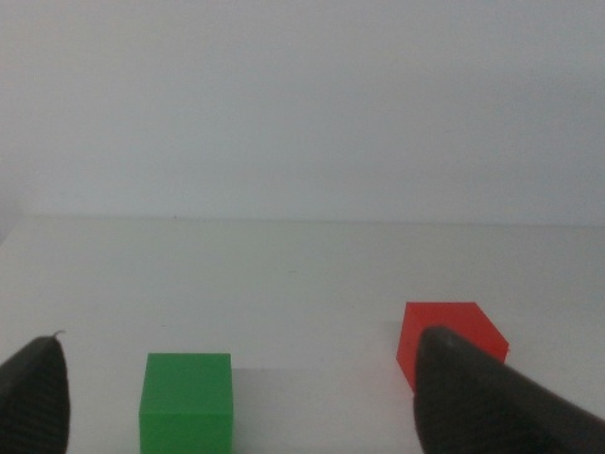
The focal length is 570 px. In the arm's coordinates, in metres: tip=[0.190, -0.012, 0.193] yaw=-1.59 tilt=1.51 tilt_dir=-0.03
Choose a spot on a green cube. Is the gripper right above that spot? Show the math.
Green cube: at (185, 402)
Where the gripper would land: below the picture
Error right in the picture ≈ -0.017 m
Error up in the picture ≈ 0.141 m
Picture right, in the arm's axes = (cos(yaw), sin(yaw)) = (cos(-1.59), sin(-1.59)) = (-0.019, -1.000)
Picture up, in the arm's axes = (-sin(yaw), cos(yaw)) = (1.000, -0.019)
Move = error right * picture right + error up * picture up = -0.017 * (-0.019, -1.000) + 0.141 * (1.000, -0.019) = (0.141, 0.014) m
Target = tip + move = (0.190, -0.012) + (0.141, 0.014) = (0.331, 0.002) m
Length of the move = sqrt(0.141^2 + 0.014^2) = 0.142 m
Lined up (within 0.02 m)? 0.142 >= 0.02, so no
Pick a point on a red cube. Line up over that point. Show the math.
Red cube: at (439, 315)
Where the gripper would land: below the picture
Error right in the picture ≈ 0.153 m
Error up in the picture ≈ 0.227 m
Picture right, in the arm's axes = (cos(yaw), sin(yaw)) = (cos(-1.59), sin(-1.59)) = (-0.019, -1.000)
Picture up, in the arm's axes = (-sin(yaw), cos(yaw)) = (1.000, -0.019)
Move = error right * picture right + error up * picture up = 0.153 * (-0.019, -1.000) + 0.227 * (1.000, -0.019) = (0.224, -0.157) m
Target = tip + move = (0.190, -0.012) + (0.224, -0.157) = (0.414, -0.169) m
Length of the move = sqrt(0.224^2 + (-0.157)^2) = 0.274 m
Lined up before moving (within 0.02 m)? 0.274 >= 0.02, so no
